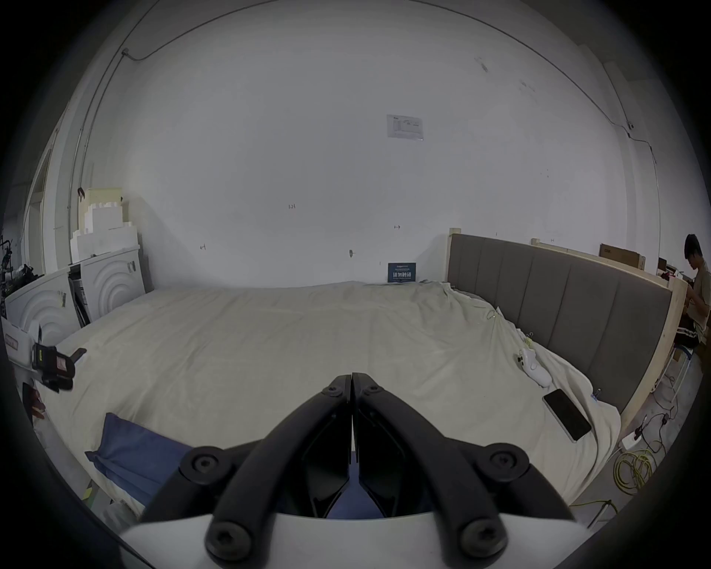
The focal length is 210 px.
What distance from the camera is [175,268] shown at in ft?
3.79

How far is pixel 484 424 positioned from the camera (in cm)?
29.8

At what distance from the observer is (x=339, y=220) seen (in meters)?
1.17

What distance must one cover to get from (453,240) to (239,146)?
1413mm

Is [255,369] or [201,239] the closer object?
[255,369]

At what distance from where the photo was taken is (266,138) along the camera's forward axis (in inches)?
38.93

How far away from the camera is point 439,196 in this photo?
115.1cm

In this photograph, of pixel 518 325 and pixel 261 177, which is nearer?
pixel 518 325

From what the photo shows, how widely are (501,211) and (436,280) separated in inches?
27.92

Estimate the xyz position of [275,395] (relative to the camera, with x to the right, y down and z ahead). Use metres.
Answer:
(-0.174, 0.238, 0.396)

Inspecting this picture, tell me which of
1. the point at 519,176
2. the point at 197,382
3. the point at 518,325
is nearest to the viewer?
the point at 197,382

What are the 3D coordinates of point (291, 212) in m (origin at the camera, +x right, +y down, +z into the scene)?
(-0.368, -0.418, 1.134)

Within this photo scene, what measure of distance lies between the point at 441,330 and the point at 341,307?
1.335ft

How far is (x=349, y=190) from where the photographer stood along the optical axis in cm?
112.1

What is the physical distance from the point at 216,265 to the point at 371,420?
4.751 feet

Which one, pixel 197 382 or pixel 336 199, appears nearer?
pixel 197 382

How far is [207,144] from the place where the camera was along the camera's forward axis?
94.9 centimetres

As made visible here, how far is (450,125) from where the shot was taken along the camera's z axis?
1.01 metres

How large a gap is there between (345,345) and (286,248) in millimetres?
808

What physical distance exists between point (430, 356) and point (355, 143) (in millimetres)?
1153

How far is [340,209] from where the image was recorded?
1.15 meters

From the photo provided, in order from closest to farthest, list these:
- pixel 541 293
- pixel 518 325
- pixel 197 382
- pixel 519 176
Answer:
pixel 197 382, pixel 541 293, pixel 518 325, pixel 519 176

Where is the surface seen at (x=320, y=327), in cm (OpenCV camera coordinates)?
(-12.0, 14.2, 69.9)
